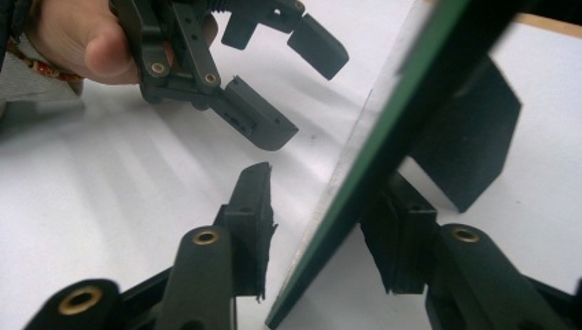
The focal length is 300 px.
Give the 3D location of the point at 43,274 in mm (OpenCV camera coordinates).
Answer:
(-127, 56, 152)

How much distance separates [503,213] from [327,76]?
13.6 cm

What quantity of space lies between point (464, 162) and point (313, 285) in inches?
3.83

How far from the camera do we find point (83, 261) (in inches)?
6.13

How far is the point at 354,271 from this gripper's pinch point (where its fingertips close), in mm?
61

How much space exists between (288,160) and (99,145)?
14.1 cm

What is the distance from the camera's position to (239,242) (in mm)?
72

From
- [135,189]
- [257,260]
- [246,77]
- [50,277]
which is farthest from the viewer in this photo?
[246,77]

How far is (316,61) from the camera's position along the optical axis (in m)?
0.204

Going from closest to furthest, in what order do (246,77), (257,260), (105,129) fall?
(257,260), (105,129), (246,77)

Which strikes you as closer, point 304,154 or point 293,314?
point 293,314

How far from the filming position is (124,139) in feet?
0.730

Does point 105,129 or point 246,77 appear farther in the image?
point 246,77

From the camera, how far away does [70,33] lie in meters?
0.166

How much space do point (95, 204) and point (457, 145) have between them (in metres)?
0.206

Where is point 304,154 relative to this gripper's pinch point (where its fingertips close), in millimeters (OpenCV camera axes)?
(0, -13, 92)

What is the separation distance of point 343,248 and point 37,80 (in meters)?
0.233

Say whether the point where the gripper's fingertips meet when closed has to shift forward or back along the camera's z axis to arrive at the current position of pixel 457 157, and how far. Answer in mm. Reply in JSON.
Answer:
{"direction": "forward", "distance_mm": 35}

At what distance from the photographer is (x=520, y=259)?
0.147m

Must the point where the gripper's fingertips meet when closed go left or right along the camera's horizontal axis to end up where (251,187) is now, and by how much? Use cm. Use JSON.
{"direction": "left", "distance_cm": 2.0}

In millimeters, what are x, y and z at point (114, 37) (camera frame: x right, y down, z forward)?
(-88, -63, 148)

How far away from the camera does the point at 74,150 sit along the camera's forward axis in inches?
8.48

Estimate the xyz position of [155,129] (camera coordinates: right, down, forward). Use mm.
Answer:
(-103, -27, 229)

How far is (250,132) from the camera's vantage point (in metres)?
0.149

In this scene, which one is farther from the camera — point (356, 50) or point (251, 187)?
point (356, 50)

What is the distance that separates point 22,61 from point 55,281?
0.481 ft

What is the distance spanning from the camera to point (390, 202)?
0.258 ft
